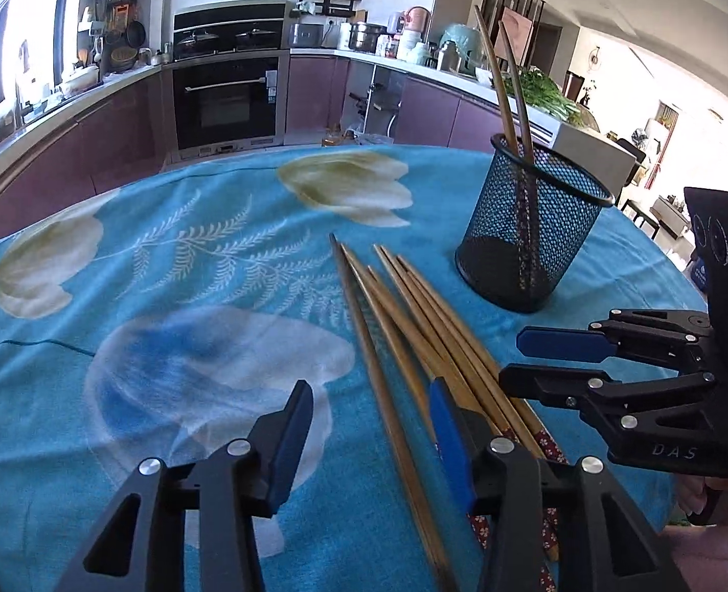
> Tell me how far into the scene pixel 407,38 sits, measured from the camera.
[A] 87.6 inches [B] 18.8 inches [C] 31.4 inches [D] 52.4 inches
[D] 52.4 inches
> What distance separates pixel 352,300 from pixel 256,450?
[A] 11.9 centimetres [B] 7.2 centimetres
[A] 11.9 centimetres
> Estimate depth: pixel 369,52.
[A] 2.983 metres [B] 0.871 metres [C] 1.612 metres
[C] 1.612 metres
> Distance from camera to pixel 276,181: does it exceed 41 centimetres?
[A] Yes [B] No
[B] No
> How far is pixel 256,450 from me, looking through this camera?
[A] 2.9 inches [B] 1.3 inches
[A] 2.9 inches
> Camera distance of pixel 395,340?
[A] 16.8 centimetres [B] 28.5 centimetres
[A] 16.8 centimetres
